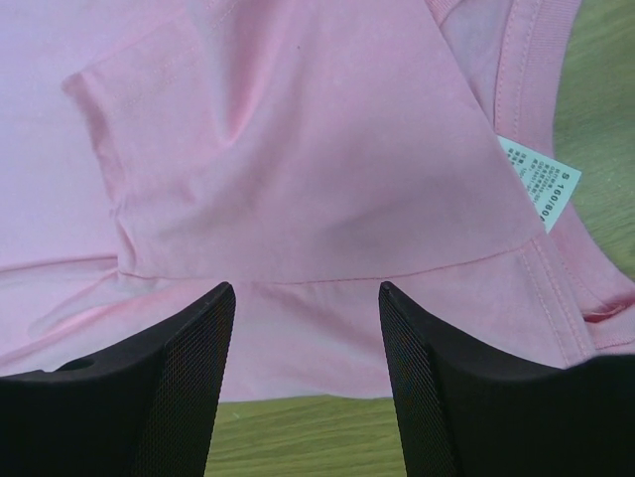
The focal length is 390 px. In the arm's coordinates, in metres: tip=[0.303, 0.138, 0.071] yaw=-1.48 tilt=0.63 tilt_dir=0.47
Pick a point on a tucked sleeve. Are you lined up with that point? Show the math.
Tucked sleeve: pixel (298, 169)
Spot straight below the gripper: (337, 248)
Gap right in the picture ≈ -0.019 m
Gap up in the picture ≈ 0.040 m
Picture right, in the arm's axes = (cos(yaw), sin(yaw)) = (cos(-1.48), sin(-1.48)) = (0.091, -0.996)
Picture up, in the arm's axes = (-sin(yaw), cos(yaw)) = (0.996, 0.091)
Move = gap right * picture right + gap up * picture up = -0.019 * (0.091, -0.996) + 0.040 * (0.996, 0.091) = (0.038, 0.023) m
New position = tip + move = (0.303, 0.138) + (0.038, 0.023) = (0.341, 0.161) m
Length of the move = sqrt(0.038^2 + 0.023^2) = 0.044 m
Lined up (within 0.02 m)? 0.044 >= 0.02, so no
